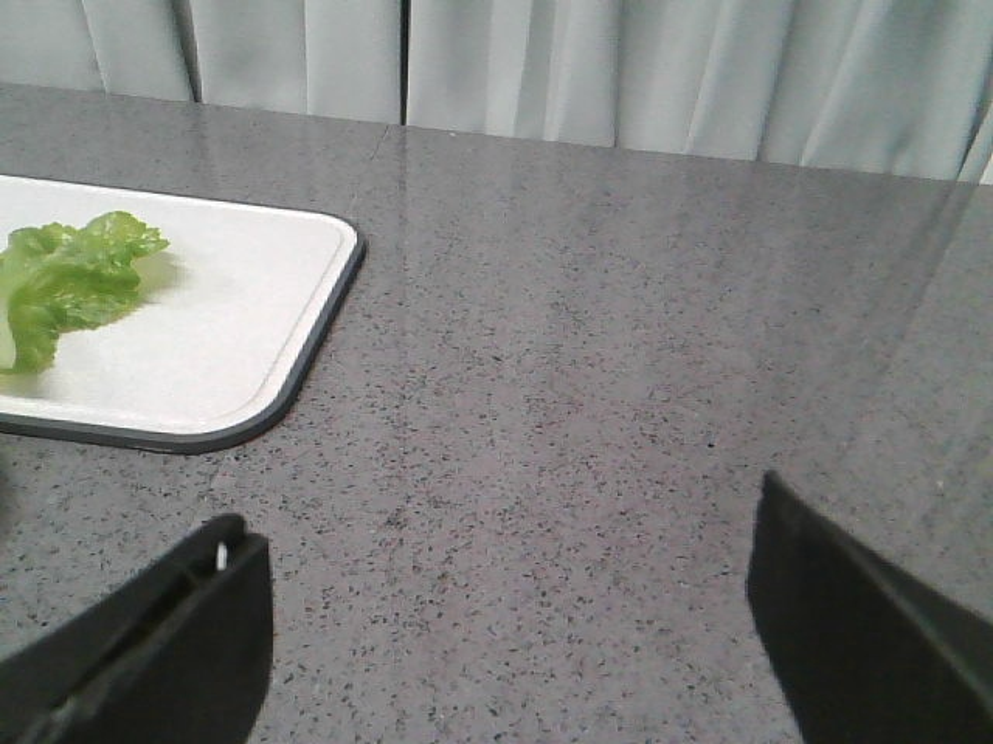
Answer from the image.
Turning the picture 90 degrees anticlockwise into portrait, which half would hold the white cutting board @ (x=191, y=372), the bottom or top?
Bottom.
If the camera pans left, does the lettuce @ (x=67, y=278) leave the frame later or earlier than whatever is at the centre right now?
Later.
